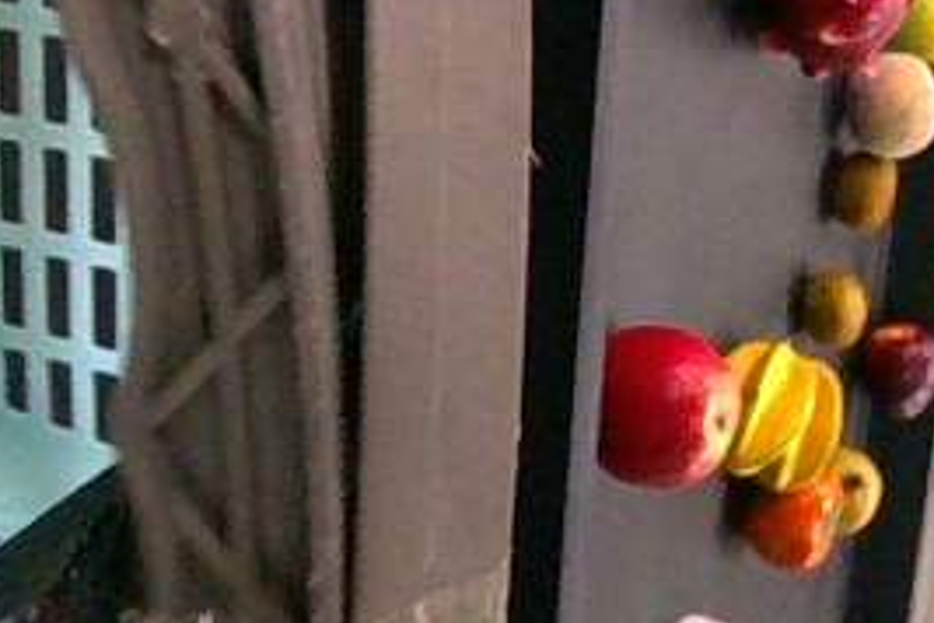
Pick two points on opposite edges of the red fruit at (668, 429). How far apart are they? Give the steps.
True span ≈ 9.3 cm
Opposite edges: (664, 488), (676, 331)
Apparent span = √((676 − 664)² + (488 − 331)²) = 157 px
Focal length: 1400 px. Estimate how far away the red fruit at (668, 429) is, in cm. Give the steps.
Distance from the camera = focal length × true span / apparent span = 1400 × 9.3 / 157 = 82.9 cm
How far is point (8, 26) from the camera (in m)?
0.34
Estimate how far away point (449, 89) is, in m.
0.09
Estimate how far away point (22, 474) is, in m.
0.35
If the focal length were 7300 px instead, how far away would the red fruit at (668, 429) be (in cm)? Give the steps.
Distance from the camera = focal length × true span / apparent span = 7300 × 9.3 / 157 = 432.4 cm
